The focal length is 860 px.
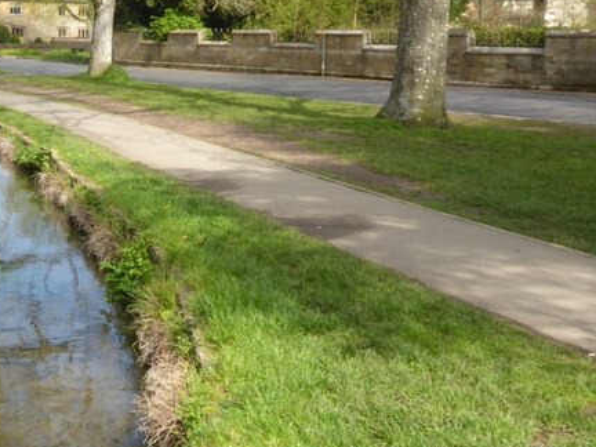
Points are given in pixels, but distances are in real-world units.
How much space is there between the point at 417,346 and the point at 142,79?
23006 millimetres

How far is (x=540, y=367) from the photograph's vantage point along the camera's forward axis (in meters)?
4.52

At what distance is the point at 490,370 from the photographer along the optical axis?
14.6 ft

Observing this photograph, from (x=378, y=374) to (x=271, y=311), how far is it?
97 centimetres

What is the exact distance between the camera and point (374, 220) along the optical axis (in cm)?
765

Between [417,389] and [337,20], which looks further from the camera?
[337,20]

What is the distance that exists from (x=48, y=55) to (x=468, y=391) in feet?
133

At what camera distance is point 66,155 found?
10.5m

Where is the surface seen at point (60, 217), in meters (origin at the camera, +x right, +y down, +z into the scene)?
(-2.63, -0.05, 9.34)

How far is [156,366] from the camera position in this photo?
516 centimetres

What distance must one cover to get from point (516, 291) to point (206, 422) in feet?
8.41

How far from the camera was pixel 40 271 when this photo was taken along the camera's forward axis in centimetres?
743

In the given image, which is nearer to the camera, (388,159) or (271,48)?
(388,159)

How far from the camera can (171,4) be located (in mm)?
39313

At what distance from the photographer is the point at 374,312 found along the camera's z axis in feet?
17.2

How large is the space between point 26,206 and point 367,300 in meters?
5.72

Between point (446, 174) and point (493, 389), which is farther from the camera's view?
point (446, 174)

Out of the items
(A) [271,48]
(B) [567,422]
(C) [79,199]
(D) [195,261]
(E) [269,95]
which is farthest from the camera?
(A) [271,48]

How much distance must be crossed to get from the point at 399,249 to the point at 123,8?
37170mm

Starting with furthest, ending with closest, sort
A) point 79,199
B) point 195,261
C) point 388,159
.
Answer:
point 388,159, point 79,199, point 195,261

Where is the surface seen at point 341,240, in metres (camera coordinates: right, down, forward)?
(0.32, 0.12, 6.90)

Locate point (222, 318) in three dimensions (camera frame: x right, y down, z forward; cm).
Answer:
(-44, 54, 504)

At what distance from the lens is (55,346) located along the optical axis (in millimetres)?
5775
